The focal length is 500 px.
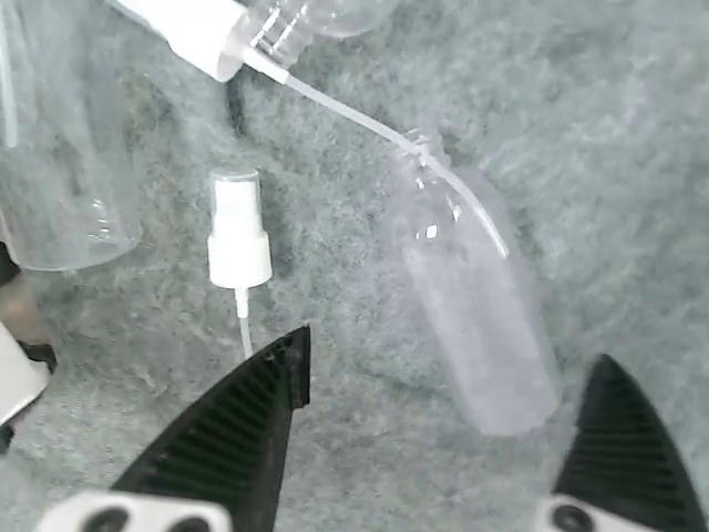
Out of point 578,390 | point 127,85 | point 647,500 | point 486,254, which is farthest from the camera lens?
point 578,390

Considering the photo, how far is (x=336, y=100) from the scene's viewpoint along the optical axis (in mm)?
175

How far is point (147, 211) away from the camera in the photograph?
19.3 centimetres

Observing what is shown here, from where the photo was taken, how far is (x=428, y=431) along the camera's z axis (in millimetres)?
235

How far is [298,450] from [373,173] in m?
0.142

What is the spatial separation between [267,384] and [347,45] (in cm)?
11.6

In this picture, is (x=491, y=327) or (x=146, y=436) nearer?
(x=491, y=327)

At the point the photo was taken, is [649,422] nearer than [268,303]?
Yes

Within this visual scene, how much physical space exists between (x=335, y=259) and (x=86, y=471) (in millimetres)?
178

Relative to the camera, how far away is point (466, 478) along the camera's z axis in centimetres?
24.8

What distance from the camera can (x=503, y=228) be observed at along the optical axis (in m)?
0.191

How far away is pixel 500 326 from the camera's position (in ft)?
0.686

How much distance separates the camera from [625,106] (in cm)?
17.1

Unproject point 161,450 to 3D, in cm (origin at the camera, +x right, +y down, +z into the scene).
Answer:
(-3.6, 3.2, 8.8)

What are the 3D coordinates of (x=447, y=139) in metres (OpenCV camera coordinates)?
(0.029, -0.046, 0.179)

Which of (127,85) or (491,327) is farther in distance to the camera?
(491,327)

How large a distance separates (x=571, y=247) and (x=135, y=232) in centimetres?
17.0

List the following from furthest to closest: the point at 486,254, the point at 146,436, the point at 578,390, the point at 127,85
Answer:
the point at 146,436
the point at 578,390
the point at 486,254
the point at 127,85

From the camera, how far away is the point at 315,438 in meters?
0.240

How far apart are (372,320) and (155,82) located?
12.1 centimetres

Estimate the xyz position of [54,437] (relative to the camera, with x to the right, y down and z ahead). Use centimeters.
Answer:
(-15.3, 8.4, 24.6)

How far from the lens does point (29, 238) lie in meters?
0.200

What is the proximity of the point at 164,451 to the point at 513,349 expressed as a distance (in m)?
0.160
